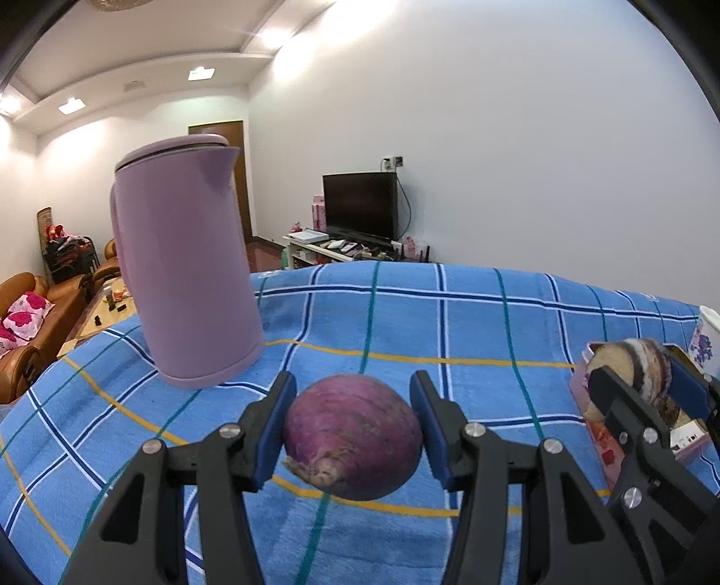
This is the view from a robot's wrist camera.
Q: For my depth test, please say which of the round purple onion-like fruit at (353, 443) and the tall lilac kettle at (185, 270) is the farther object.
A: The tall lilac kettle.
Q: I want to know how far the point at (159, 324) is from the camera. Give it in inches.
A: 8 in.
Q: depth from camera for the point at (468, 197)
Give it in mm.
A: 1321 mm.
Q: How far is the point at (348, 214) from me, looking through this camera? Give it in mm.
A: 1965 mm.
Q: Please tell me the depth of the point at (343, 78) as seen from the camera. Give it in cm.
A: 168 cm.
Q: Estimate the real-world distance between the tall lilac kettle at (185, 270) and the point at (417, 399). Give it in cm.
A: 20 cm.
